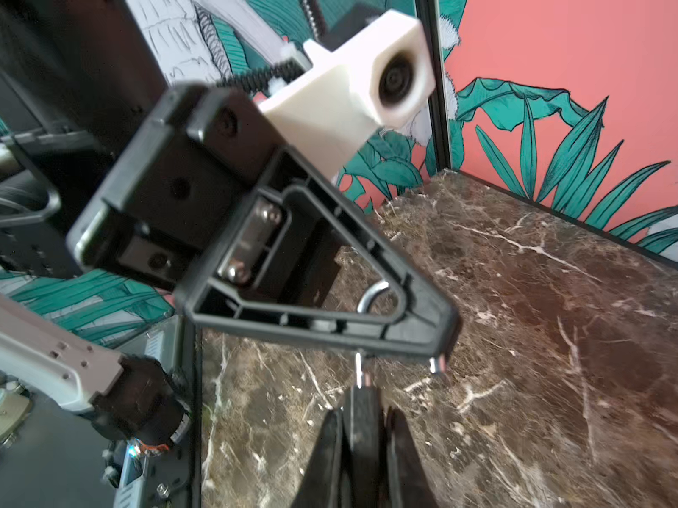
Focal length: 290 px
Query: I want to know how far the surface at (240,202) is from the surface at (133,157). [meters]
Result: 0.032 m.
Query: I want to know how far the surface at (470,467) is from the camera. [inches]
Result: 11.8 in.
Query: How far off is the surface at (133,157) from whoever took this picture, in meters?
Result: 0.092 m.
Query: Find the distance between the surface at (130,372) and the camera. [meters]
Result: 0.401 m.
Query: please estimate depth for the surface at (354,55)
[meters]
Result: 0.118 m.
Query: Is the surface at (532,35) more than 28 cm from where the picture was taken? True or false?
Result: True.
